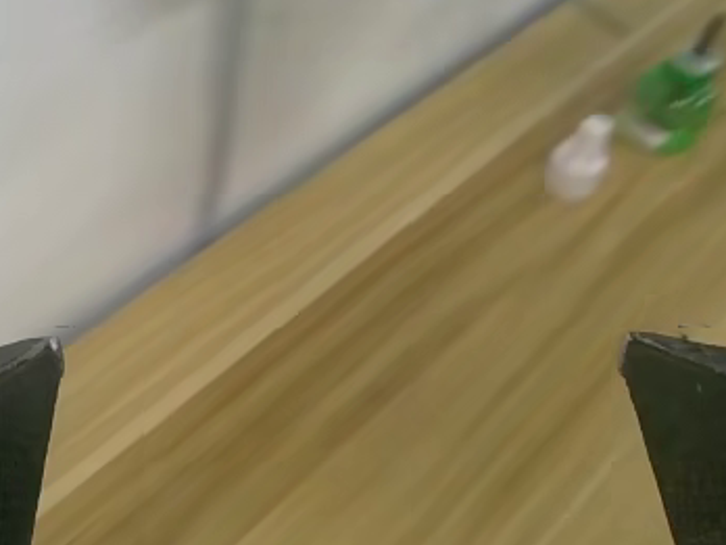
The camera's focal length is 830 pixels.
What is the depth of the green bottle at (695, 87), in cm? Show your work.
Real span ≈ 3.5 cm
Endpoints: (656, 68), (718, 99)
Apparent span = √((718 - 656)² + (99 - 68)²) = 69 px
Depth = focal length · real span / apparent span = 830 · 3.5 / 69 = 42.1 cm
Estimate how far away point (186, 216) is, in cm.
36.0
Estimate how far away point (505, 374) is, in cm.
36.1
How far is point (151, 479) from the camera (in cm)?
32.4
